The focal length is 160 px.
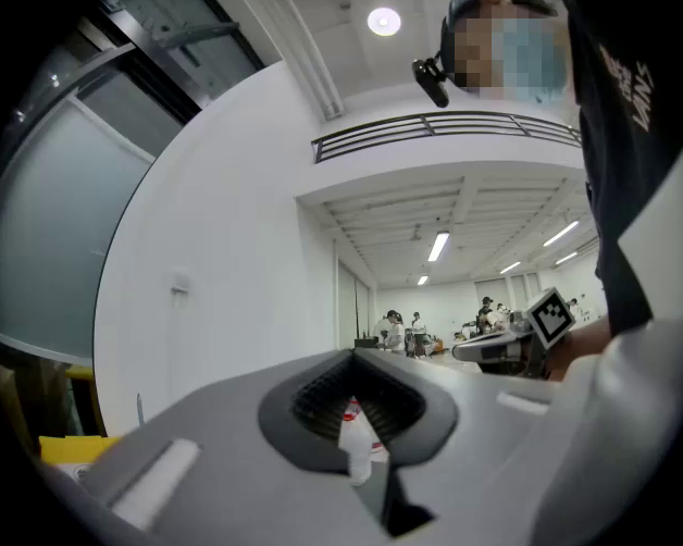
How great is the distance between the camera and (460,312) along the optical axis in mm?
4773

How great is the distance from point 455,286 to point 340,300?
440.5 centimetres

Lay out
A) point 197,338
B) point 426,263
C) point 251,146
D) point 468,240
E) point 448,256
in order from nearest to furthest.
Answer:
point 197,338
point 251,146
point 468,240
point 448,256
point 426,263

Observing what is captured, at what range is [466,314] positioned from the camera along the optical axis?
470.1 centimetres

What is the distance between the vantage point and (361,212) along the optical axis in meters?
2.305

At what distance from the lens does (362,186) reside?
1.529 m

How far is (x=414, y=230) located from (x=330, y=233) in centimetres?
145.7

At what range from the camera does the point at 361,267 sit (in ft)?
13.547

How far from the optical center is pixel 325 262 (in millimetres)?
2289

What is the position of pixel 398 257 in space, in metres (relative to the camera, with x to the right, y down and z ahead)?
(1.361, -0.376, 3.779)

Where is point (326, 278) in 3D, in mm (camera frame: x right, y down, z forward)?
(-204, 83, 2268)

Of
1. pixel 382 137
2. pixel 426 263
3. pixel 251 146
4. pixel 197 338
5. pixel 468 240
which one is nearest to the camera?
pixel 197 338

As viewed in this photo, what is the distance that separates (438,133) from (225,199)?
225.2 cm

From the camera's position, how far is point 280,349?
3.993 ft

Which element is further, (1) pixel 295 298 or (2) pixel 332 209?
(2) pixel 332 209

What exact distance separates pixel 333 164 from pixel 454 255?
3.499 metres

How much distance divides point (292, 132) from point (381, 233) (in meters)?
2.076

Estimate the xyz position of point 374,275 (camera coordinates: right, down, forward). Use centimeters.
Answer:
(105.4, 8.8, 515.2)

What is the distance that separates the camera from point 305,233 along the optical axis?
71.92 inches

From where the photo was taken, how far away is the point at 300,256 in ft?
5.560

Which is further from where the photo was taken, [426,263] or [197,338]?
[426,263]

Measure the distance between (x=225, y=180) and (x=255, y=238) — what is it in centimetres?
46.1

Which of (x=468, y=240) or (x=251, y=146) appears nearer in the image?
(x=251, y=146)
